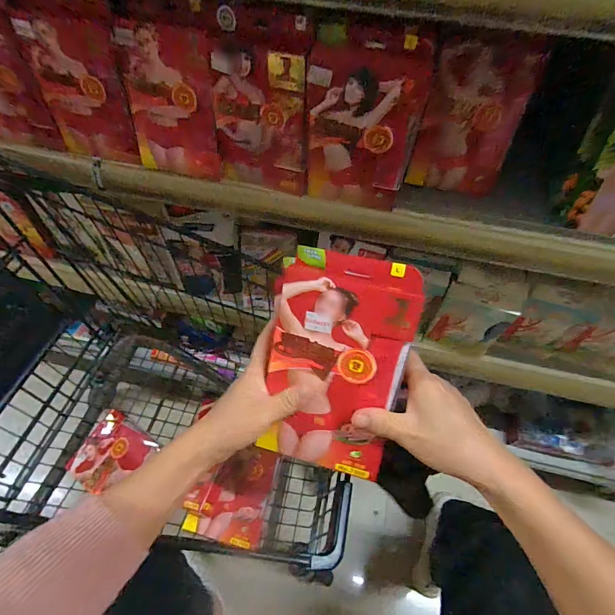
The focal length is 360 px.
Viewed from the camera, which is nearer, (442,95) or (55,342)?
(442,95)

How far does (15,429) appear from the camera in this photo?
578 millimetres

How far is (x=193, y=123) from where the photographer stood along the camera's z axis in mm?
452

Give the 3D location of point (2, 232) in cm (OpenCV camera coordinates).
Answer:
(-46.9, -11.5, 55.3)

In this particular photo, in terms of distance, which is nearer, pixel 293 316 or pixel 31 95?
pixel 293 316

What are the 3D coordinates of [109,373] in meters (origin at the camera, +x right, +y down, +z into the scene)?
(-0.411, 0.138, 0.749)

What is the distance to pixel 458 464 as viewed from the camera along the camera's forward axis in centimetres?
27.5

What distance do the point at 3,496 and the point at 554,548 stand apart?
0.740m

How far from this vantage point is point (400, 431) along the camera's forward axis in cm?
28.9

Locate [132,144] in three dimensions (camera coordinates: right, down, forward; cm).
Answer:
(-24.1, -22.4, 49.5)

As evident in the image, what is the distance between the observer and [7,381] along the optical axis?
56.0cm

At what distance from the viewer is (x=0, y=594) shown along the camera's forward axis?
22.0 cm

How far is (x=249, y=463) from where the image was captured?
593 millimetres

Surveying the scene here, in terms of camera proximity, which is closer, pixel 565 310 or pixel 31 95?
pixel 31 95

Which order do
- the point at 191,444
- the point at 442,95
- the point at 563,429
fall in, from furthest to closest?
the point at 563,429
the point at 442,95
the point at 191,444

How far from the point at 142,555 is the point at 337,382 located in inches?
8.19

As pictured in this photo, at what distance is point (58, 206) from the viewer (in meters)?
0.607

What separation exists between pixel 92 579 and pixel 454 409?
0.955 feet

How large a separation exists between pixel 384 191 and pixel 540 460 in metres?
0.875

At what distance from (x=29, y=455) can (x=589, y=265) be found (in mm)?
937

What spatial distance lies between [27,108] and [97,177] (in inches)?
4.57

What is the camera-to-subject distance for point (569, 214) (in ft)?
1.520

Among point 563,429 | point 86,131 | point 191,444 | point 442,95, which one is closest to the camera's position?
point 191,444
